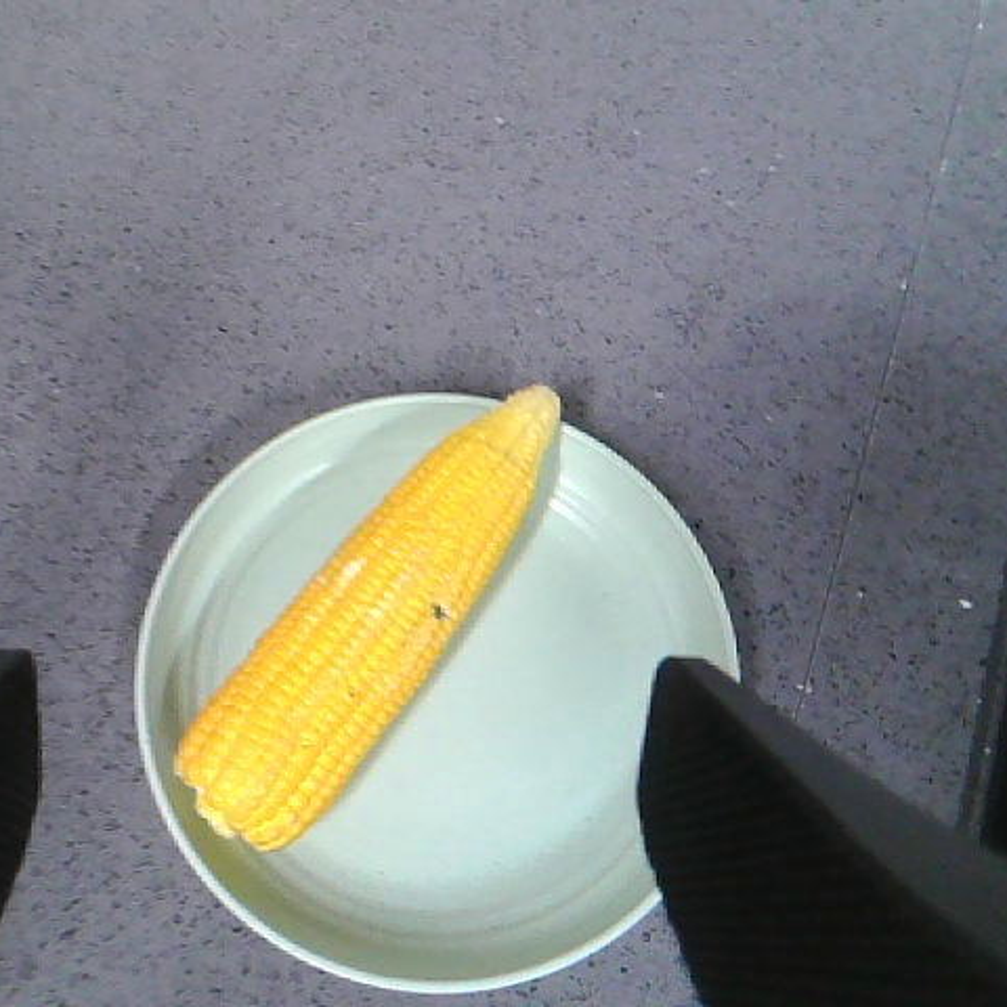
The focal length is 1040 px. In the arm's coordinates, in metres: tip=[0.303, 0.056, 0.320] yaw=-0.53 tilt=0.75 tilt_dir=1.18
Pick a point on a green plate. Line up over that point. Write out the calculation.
Green plate: at (479, 861)
Where the gripper would land: (427, 827)
Gap right in the image ≈ 0.016 m
Gap up in the image ≈ -0.009 m
Image right, in the arm's axes = (cos(yaw), sin(yaw)) = (cos(-0.53), sin(-0.53)) = (0.863, -0.506)
Image up, in the arm's axes = (-sin(yaw), cos(yaw)) = (0.506, 0.863)
Move = gap right * image right + gap up * image up = 0.016 * (0.863, -0.506) + (-0.009) * (0.506, 0.863) = (0.009, -0.016) m
Goal = tip + move = (0.303, 0.056) + (0.009, -0.016) = (0.312, 0.040) m
Distance to move = sqrt(0.009^2 + (-0.016)^2) = 0.018 m
Lined up to begin with (within 0.02 m)? 0.018 < 0.02, so yes
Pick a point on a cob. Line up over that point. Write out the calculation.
Cob: at (343, 659)
Where the gripper would land: (427, 827)
Gap right in the image ≈ -0.024 m
Gap up in the image ≈ 0.046 m
Image right, in the arm's axes = (cos(yaw), sin(yaw)) = (cos(-0.53), sin(-0.53)) = (0.863, -0.506)
Image up, in the arm's axes = (-sin(yaw), cos(yaw)) = (0.506, 0.863)
Move = gap right * image right + gap up * image up = -0.024 * (0.863, -0.506) + 0.046 * (0.506, 0.863) = (0.003, 0.052) m
Goal = tip + move = (0.303, 0.056) + (0.003, 0.052) = (0.306, 0.108) m
Distance to move = sqrt(0.003^2 + 0.052^2) = 0.052 m
Lined up to begin with (within 0.02 m)? 0.052 >= 0.02, so no
